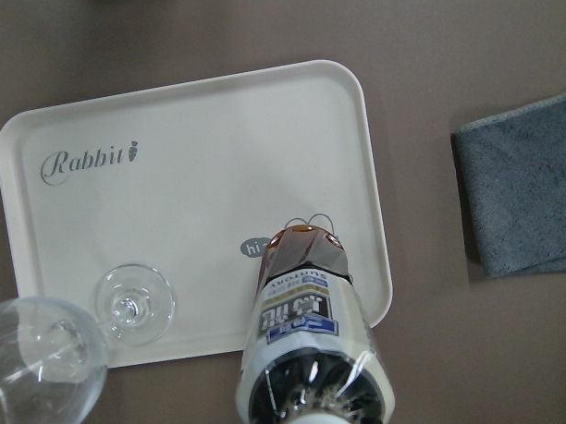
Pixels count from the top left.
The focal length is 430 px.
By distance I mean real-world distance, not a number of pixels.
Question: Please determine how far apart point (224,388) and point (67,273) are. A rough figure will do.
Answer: Approximately 6 inches.

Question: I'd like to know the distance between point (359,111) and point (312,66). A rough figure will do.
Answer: The distance is about 2 inches.

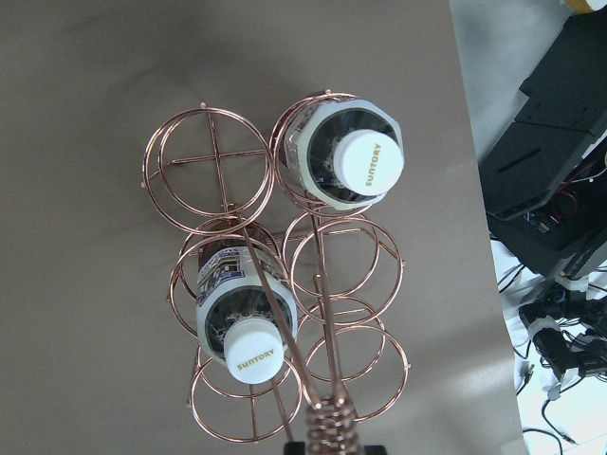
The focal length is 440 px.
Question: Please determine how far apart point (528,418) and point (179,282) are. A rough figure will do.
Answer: Approximately 24 inches.

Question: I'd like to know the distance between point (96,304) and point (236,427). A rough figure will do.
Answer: The distance is about 8 inches.

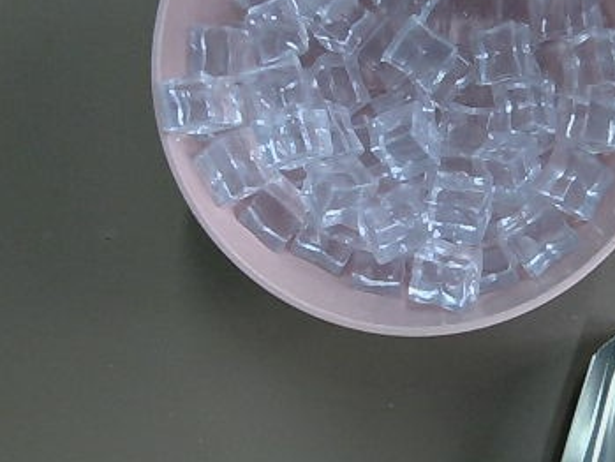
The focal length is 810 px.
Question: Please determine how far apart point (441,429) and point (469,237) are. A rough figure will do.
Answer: Approximately 5 inches.

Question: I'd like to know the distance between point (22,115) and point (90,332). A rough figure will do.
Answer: The distance is about 5 inches.

